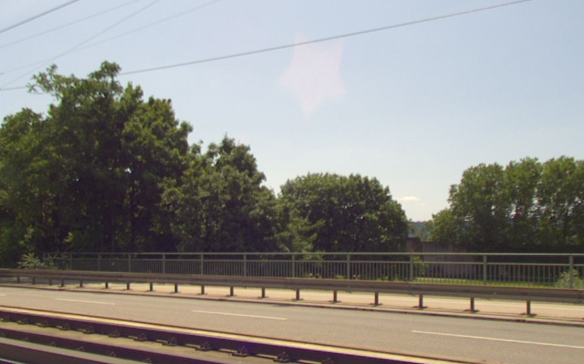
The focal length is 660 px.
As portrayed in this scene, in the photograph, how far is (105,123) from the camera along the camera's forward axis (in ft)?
111

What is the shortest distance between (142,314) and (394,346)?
25.0 feet

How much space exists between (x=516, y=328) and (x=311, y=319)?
4449mm

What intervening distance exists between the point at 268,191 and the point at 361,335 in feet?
68.1

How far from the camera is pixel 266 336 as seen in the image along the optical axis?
1130 cm

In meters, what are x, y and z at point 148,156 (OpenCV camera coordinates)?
(-7.37, -1.28, 33.29)

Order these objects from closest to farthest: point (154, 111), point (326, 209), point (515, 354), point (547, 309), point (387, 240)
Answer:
point (515, 354), point (547, 309), point (154, 111), point (387, 240), point (326, 209)

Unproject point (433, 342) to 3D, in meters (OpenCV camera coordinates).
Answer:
(2.36, 2.63, 11.10)

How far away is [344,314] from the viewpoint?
17248 mm

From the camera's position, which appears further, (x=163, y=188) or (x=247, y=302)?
(x=163, y=188)

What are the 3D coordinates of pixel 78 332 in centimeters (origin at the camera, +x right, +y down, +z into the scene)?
(-375, 256, 1113)

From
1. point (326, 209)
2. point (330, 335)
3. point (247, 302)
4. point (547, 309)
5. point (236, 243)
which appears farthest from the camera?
point (326, 209)

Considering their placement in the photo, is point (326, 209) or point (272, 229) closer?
point (272, 229)

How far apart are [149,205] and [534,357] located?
27270 mm

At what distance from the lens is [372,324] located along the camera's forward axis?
46.7ft

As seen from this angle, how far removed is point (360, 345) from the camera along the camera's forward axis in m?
10.4

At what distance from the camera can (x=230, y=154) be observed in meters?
38.1

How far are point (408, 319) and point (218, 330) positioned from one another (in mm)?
5525

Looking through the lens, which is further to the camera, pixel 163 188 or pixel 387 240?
pixel 387 240

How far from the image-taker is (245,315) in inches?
644

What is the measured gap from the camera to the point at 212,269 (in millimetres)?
30746

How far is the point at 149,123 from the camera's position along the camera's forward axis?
3485 centimetres

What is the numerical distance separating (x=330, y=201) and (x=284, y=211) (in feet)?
141
